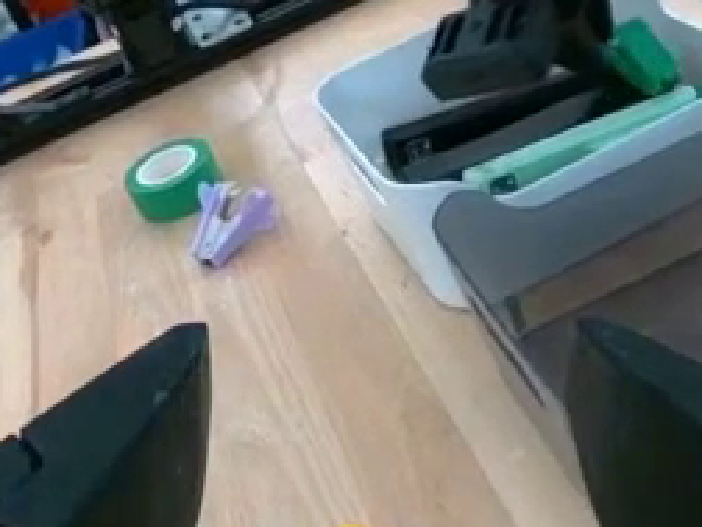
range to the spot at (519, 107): 47.0 cm.
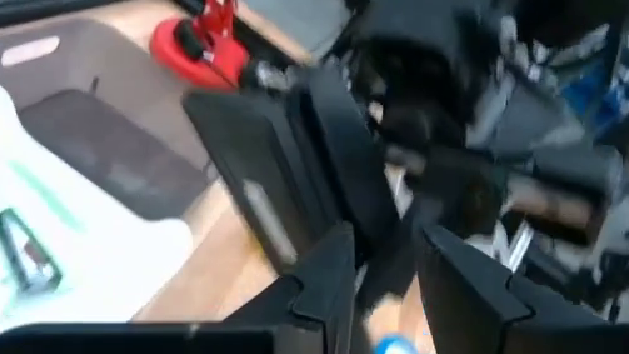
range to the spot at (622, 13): 17.2 cm.
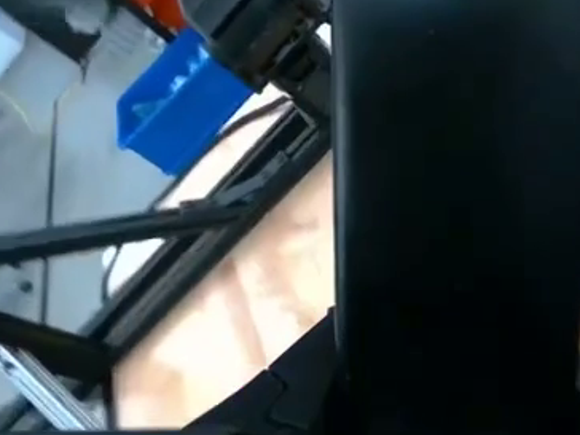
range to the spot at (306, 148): 47.6 cm.
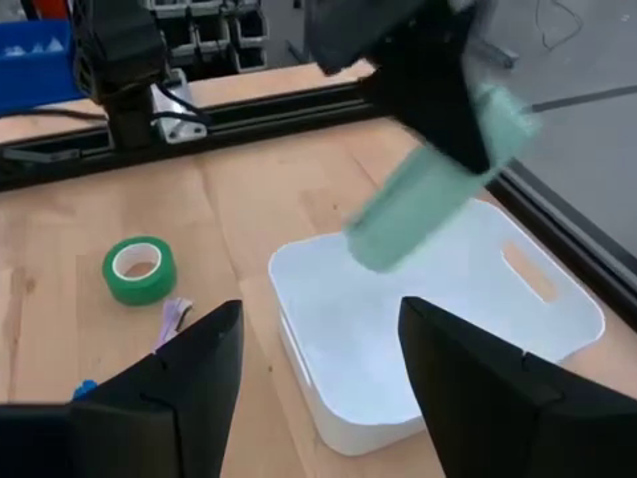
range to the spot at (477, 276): 36.0 cm.
